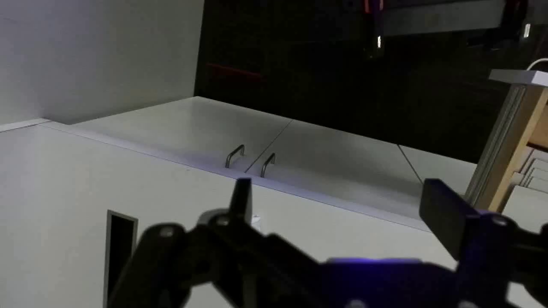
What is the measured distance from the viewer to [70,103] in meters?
0.715

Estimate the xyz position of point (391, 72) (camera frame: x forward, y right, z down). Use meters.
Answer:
(1.212, 0.448, -0.321)

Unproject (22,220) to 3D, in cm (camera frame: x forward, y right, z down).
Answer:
(67.4, -54.4, 13.9)

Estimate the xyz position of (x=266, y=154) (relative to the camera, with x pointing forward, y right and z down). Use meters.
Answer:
(0.796, -0.024, -0.003)

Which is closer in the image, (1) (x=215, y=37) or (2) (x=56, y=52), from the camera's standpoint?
(2) (x=56, y=52)

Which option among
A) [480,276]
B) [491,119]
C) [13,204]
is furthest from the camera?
[491,119]

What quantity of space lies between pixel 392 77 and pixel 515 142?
73.8cm

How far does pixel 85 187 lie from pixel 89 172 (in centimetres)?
3.7

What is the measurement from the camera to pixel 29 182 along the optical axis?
65.2 centimetres

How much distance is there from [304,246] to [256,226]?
0.314ft

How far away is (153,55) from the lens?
998 mm

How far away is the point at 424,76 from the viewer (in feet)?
3.922

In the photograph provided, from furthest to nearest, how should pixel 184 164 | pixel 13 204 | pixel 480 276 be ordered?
pixel 13 204 → pixel 184 164 → pixel 480 276

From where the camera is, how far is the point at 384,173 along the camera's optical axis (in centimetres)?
84.0

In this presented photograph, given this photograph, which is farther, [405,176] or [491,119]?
[491,119]

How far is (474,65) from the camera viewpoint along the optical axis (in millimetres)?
1155

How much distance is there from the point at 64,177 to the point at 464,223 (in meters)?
0.724

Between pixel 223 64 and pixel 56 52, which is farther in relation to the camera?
pixel 223 64

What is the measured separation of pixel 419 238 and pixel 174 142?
0.548 metres

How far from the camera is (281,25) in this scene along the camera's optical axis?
1238 millimetres

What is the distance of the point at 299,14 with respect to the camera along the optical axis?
1.215 metres

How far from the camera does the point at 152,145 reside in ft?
2.231

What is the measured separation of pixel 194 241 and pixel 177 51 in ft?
3.752
